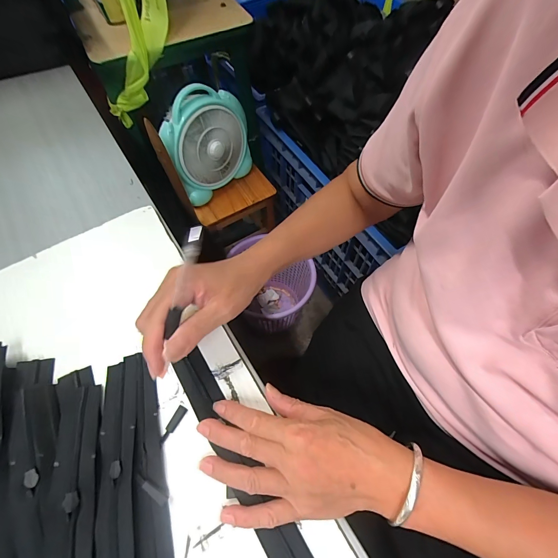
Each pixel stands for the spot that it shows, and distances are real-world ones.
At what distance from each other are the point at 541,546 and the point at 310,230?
12.85 inches

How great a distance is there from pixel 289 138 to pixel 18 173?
593 mm

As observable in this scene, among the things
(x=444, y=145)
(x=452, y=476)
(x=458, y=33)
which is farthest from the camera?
(x=452, y=476)

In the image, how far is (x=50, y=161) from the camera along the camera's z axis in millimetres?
483

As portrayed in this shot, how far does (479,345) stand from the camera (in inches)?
10.73

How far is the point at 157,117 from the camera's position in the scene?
124.6cm

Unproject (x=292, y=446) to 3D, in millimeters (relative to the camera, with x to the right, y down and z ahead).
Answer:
(10, 134, 248)

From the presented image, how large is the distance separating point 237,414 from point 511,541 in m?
0.226

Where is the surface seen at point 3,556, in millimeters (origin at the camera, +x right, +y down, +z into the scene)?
(-206, 208, 233)

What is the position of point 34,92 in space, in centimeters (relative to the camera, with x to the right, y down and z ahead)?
(-42.3, -32.3, 53.5)

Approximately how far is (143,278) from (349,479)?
29.7 centimetres

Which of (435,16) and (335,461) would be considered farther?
(435,16)

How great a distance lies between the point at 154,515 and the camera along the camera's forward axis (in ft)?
0.830

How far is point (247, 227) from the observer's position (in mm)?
1222

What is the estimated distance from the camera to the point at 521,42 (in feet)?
0.553

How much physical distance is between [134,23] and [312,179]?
0.493 m

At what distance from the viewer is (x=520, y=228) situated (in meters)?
0.204

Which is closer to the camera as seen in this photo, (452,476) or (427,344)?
(452,476)

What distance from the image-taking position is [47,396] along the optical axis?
11.60 inches

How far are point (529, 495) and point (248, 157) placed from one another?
0.832 m

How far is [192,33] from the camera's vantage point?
1.988 feet

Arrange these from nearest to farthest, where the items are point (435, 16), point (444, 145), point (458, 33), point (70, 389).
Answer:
1. point (458, 33)
2. point (444, 145)
3. point (70, 389)
4. point (435, 16)

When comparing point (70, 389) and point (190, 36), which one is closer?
point (70, 389)
